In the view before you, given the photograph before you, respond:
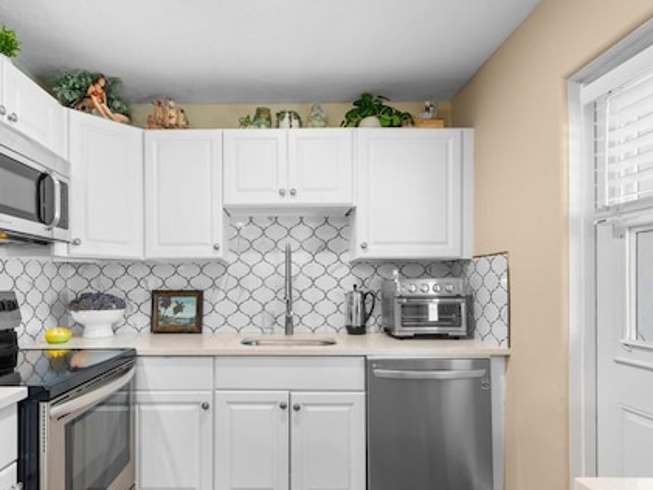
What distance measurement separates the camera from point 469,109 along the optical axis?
9.73ft

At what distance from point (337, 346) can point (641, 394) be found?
127 cm

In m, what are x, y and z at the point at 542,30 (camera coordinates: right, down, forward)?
(0.89, -0.89, 2.19)

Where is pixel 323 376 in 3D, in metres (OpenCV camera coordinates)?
(-0.02, 0.66, 2.40)

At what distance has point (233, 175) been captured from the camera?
2.77m

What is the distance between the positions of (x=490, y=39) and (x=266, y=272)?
5.70ft

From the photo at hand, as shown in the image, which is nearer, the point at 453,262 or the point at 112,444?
the point at 112,444

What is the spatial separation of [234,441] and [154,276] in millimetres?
1192

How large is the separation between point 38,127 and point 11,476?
1.47 meters

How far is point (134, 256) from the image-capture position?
2.63 metres

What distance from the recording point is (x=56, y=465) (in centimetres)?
142

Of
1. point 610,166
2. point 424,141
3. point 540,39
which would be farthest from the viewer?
point 424,141

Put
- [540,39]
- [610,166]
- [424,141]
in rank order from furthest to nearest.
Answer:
1. [424,141]
2. [540,39]
3. [610,166]

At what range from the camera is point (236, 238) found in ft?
10.1

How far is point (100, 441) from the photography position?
1.81 meters

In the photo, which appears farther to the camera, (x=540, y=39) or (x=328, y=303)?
(x=328, y=303)

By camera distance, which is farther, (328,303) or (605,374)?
(328,303)

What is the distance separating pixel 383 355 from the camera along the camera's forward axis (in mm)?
2407

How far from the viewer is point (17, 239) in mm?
1952

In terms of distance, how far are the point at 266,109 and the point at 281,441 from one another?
1.85 meters

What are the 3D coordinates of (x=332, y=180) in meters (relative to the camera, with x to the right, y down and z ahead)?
(0.03, -0.36, 2.82)

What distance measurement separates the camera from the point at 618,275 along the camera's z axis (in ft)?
6.04

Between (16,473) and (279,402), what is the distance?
1268 mm
